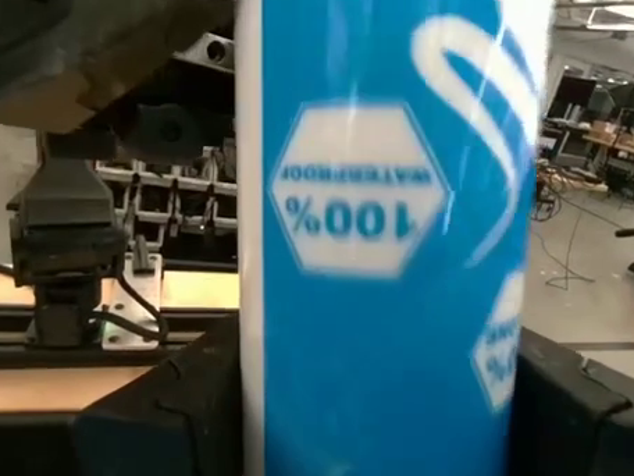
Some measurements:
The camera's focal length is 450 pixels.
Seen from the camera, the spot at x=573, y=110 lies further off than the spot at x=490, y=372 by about 457.6 centimeters.
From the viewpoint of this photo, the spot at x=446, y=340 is 6.7 centimeters away.
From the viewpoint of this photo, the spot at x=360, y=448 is 6.9 centimeters away.
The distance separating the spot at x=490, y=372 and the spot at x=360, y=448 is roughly 2.3 centimeters.
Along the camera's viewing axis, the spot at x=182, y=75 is 14.3 centimeters out.
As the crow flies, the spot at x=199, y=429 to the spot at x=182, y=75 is 11.6 centimeters.
